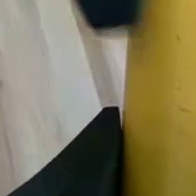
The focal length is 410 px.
Which is nearer in depth, the yellow cylinder @ 186,107 or the surface at 40,24? Answer in a sentence.
Between the yellow cylinder @ 186,107 and the surface at 40,24, the one that comes first in depth is the yellow cylinder @ 186,107.

Which is nearer in depth, the surface at 173,84 or the surface at 78,117? Answer in a sentence.
Between the surface at 173,84 and the surface at 78,117, the one that comes first in depth is the surface at 173,84.

Which is nearer in depth, the surface at 80,93 or the surface at 163,183? Answer in a sentence.
Between the surface at 80,93 and the surface at 163,183, the one that comes first in depth is the surface at 163,183.

Tell me how far into the scene the surface at 105,124 sits, measured from the camera. No need to be exact. Answer in a sentence.
The surface at 105,124 appears at a camera distance of 4 inches.

Quick sanity check: the surface at 183,96 more than 2 inches out from the camera?
Yes

